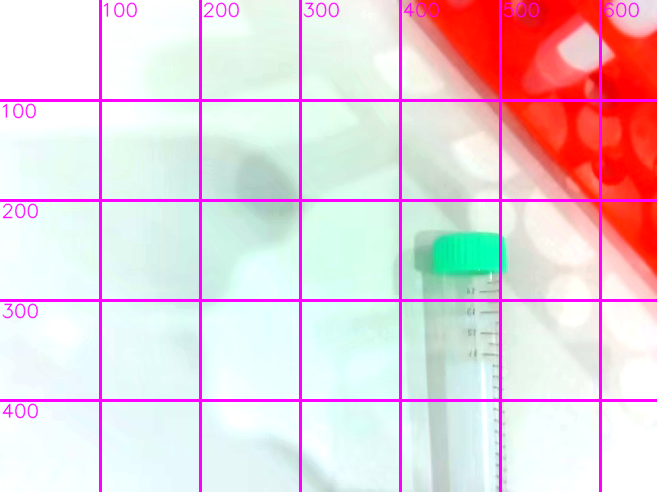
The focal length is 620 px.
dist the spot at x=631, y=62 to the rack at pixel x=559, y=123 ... 0.04 m.
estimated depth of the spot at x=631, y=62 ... 0.15 m.
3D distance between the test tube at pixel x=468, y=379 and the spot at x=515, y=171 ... 0.07 m.
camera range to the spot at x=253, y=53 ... 0.18 m.
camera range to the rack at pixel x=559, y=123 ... 0.19 m.
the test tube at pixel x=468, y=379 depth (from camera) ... 0.18 m.
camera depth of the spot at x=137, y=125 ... 0.17 m.
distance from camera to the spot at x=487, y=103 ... 0.20 m.
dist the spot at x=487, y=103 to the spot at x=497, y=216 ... 0.04 m.
